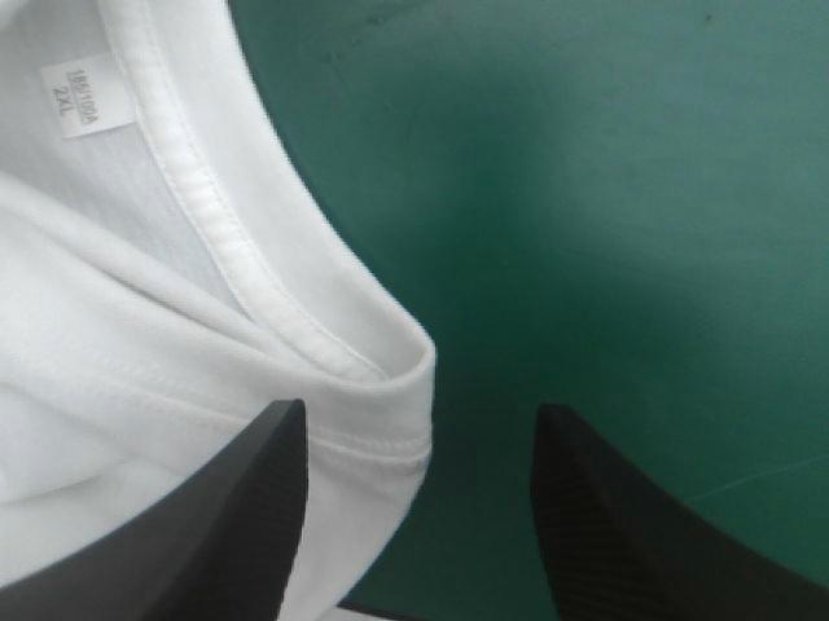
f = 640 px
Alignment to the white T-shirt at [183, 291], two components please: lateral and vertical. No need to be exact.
left by 5 cm, then up by 2 cm
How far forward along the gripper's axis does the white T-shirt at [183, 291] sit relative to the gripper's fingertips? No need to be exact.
2 cm
